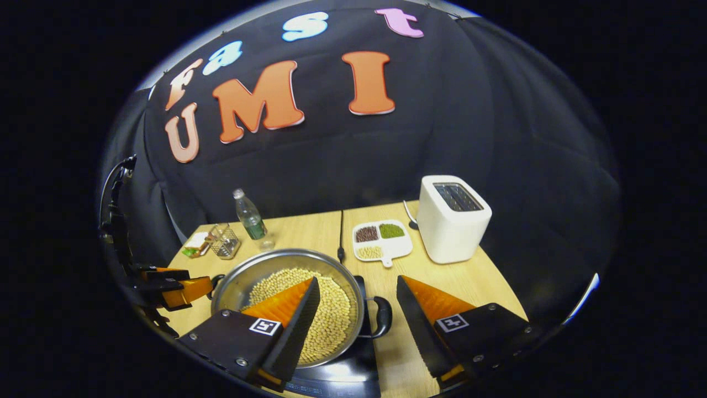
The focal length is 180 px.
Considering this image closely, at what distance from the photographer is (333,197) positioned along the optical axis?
64.2 centimetres

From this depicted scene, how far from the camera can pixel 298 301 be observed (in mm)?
97

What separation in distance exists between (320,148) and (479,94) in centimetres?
69.2

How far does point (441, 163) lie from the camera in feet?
2.031

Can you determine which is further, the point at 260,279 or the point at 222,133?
the point at 222,133

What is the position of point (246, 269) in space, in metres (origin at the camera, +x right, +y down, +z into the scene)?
(-0.195, 0.134, 0.253)

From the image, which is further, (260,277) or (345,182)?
(345,182)

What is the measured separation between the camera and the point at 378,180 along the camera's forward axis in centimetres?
63.6

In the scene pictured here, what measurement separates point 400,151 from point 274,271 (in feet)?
1.851

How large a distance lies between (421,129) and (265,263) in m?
0.647

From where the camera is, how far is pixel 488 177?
64.9cm

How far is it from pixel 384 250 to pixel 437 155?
1.523 feet

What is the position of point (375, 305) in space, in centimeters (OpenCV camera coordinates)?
(3.7, 20.9, 26.8)

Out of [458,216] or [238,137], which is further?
[238,137]

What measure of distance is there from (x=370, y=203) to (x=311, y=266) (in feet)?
1.384

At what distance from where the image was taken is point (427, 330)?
0.206 ft

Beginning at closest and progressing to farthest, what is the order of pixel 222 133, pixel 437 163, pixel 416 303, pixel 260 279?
pixel 416 303 → pixel 260 279 → pixel 222 133 → pixel 437 163

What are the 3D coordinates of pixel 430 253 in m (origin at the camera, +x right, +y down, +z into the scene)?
(0.168, 0.126, 0.352)

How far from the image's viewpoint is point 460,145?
574mm

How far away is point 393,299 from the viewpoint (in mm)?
279

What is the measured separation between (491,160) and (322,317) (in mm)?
879

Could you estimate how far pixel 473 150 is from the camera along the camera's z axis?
0.581 metres

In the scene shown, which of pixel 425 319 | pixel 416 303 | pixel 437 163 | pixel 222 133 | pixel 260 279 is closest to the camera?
pixel 425 319
